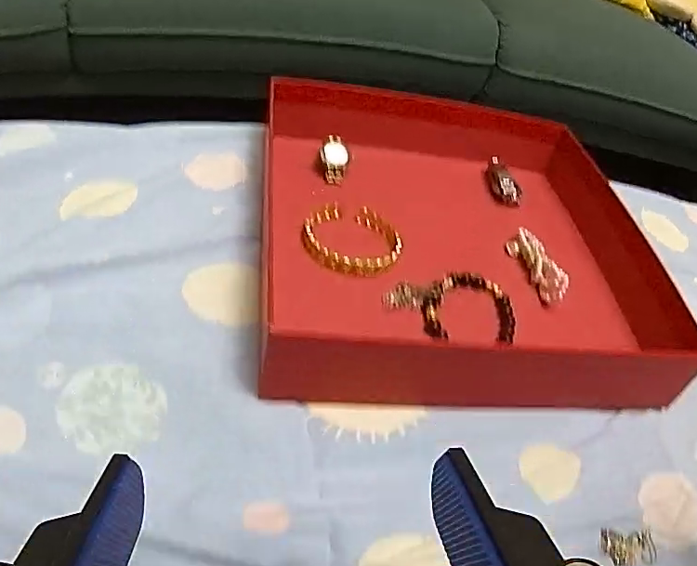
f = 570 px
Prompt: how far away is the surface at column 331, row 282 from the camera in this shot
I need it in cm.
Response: 31.9cm.

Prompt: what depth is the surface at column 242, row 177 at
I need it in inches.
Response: Its depth is about 14.7in.

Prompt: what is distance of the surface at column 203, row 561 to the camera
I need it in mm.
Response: Around 195mm.

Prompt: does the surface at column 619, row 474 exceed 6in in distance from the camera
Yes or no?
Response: Yes

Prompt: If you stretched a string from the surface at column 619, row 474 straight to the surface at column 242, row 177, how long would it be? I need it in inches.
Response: The distance is about 11.4in.

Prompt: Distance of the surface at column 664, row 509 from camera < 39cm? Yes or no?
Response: Yes

